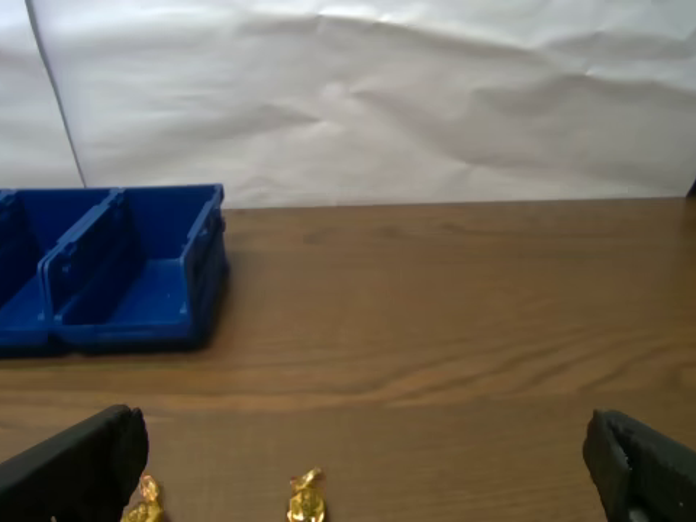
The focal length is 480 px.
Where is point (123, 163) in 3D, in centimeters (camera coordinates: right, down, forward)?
(-26.3, -11.5, 57.2)

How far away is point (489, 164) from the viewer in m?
0.60

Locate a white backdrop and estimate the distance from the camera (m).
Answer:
(387,87), 0.546 m

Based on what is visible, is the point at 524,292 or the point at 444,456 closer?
the point at 444,456

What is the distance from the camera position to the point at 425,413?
0.31 metres

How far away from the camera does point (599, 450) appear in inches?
3.71

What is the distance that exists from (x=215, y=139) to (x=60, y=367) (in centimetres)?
30.6

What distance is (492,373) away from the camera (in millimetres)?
346

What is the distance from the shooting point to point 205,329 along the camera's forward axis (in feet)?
1.25

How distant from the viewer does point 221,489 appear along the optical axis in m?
0.27

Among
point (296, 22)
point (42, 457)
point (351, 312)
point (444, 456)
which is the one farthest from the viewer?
point (296, 22)

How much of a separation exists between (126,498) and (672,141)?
0.72m

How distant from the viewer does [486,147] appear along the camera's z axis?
0.59 metres

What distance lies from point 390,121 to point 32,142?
1.347ft

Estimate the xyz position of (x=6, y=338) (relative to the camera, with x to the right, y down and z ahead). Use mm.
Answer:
(-247, 56, 353)

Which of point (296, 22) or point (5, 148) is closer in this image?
point (296, 22)

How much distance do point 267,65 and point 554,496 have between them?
0.48 meters

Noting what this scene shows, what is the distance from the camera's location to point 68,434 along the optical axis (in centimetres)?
7.9
